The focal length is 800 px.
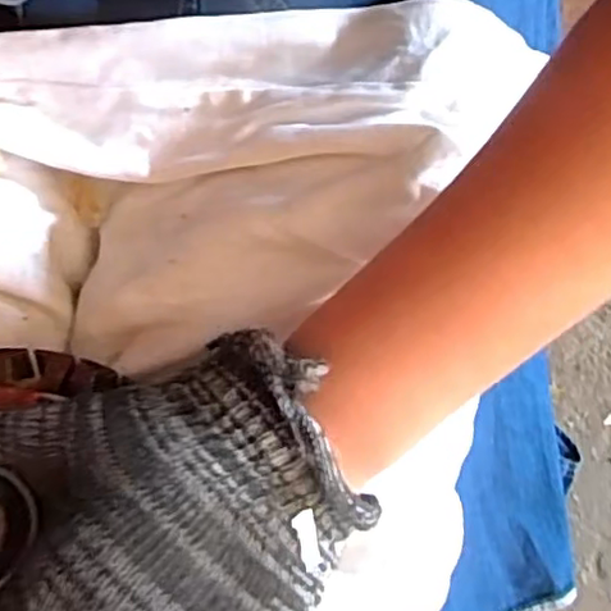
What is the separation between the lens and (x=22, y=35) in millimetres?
293

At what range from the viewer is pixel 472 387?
0.791 feet

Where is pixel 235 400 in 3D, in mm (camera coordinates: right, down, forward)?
(-20, 27, 237)

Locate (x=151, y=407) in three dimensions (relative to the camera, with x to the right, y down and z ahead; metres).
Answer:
(-0.044, 0.029, 0.236)

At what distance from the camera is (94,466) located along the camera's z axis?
0.22 m

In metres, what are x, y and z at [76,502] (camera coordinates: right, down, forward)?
(-0.060, 0.052, 0.217)

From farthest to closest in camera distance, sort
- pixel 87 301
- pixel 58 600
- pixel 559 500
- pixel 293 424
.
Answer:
pixel 559 500 → pixel 87 301 → pixel 293 424 → pixel 58 600

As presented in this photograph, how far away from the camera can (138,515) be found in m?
0.21

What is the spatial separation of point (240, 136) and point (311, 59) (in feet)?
0.14

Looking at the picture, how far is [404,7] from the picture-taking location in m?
0.31

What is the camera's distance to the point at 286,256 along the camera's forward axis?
28.8cm

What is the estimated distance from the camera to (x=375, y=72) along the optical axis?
0.30 metres

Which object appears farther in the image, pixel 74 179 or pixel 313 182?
pixel 74 179

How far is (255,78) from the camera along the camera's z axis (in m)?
0.31

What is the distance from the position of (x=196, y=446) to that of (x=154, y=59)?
0.15 meters

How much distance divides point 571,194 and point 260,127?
13.1cm

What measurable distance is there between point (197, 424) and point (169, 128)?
13.3 centimetres

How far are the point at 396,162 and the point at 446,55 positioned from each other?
52mm

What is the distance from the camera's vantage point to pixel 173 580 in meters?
0.21

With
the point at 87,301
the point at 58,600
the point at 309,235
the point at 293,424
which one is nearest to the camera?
the point at 58,600

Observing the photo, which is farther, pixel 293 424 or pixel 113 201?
pixel 113 201

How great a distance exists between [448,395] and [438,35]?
14.7 cm

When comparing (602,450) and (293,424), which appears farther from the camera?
(602,450)
